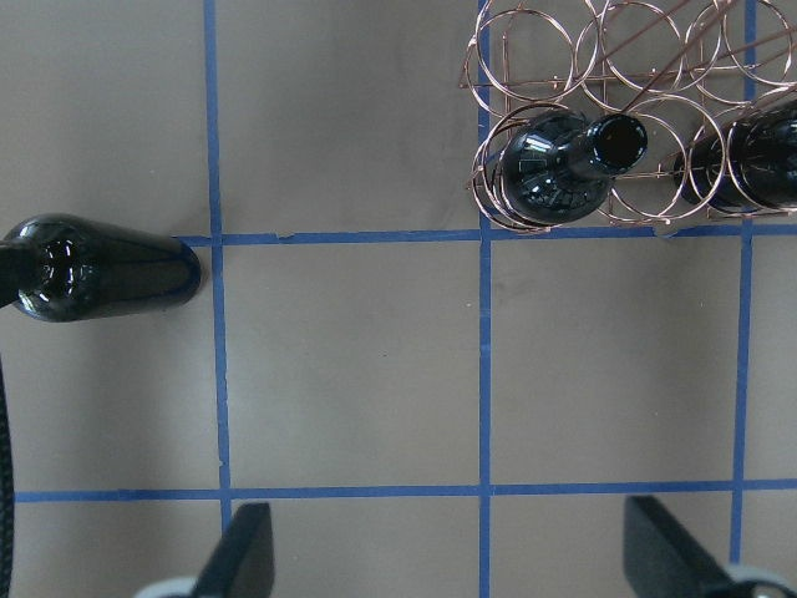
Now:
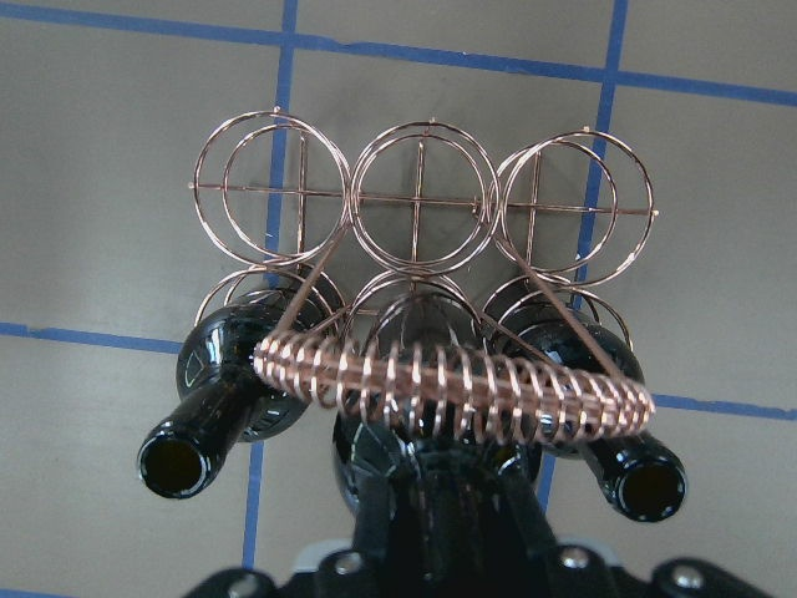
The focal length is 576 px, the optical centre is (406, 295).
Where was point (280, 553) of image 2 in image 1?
[513, 418]
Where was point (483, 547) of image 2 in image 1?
out of view
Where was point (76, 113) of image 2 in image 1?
[311, 43]
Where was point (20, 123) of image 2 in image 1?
[263, 58]
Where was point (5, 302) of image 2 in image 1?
[256, 215]
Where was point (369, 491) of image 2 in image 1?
on the gripper
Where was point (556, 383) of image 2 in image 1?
out of view
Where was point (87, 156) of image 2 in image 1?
[322, 78]
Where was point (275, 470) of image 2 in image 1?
[502, 338]
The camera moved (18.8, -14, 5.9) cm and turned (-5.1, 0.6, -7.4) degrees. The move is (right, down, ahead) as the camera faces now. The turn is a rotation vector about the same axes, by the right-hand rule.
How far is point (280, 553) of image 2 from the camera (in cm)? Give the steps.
Same point in image 1: (513, 418)
Lens distortion: small
Without the rotation = (513, 418) rotated by (5.1, -0.6, 7.4) degrees = (492, 377)
Parallax in x = 492 - 280 = 212 px
Pixels from centre = 492 - 406 = 86 px
Depth = (focal length × move right - pixels from centre × move ahead) / parallax = (576 × 18.8 - 86 × 5.9) / 212 = (10828.8 - 507.4) / 212 = 10321.4 / 212 = 48.7 cm
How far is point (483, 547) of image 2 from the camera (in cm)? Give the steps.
Same point in image 1: out of view, so can't triangulate
Estimated depth ≈ 12.6 cm
